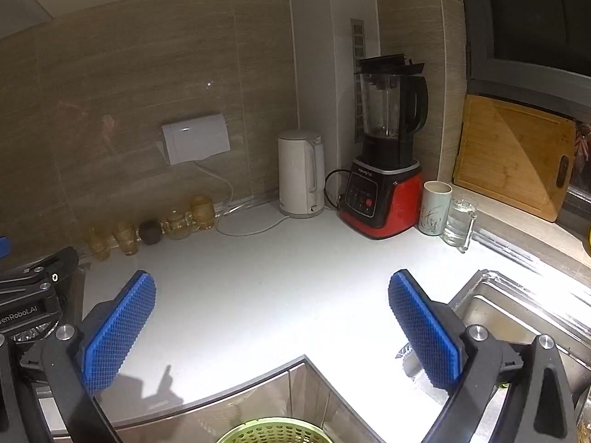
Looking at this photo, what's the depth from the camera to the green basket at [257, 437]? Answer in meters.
0.451 meters
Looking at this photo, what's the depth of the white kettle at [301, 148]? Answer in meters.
0.790 meters
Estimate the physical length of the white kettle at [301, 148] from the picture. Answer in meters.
0.265 meters
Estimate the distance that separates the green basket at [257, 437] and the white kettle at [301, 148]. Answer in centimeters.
75.2 centimeters
